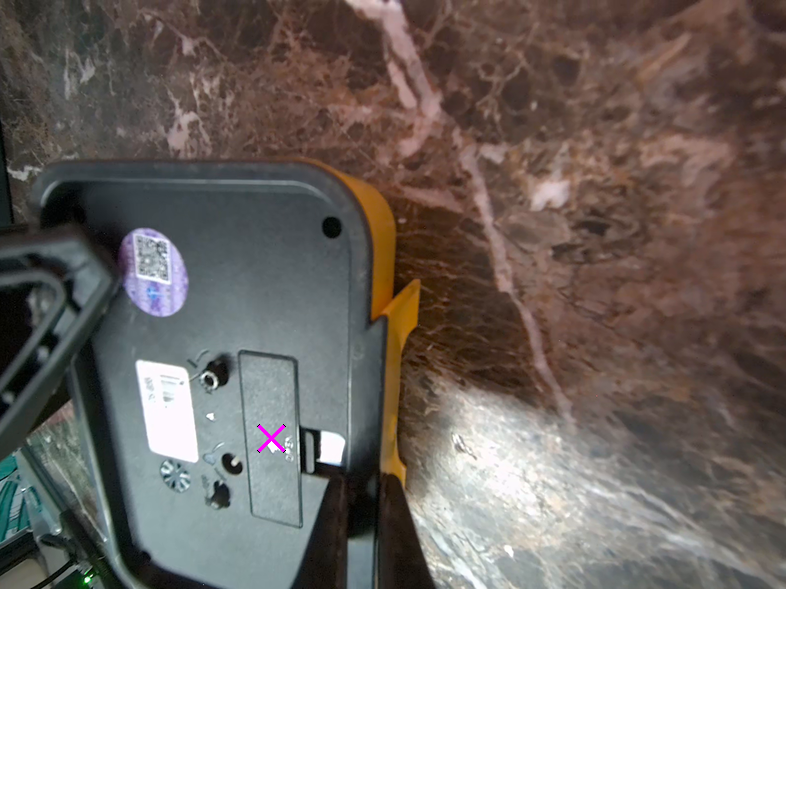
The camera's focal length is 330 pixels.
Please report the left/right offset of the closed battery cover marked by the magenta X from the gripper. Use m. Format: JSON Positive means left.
{"left_m": 0.028}

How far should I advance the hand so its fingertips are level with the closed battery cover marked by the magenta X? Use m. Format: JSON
{"estimate_m": 0.011}

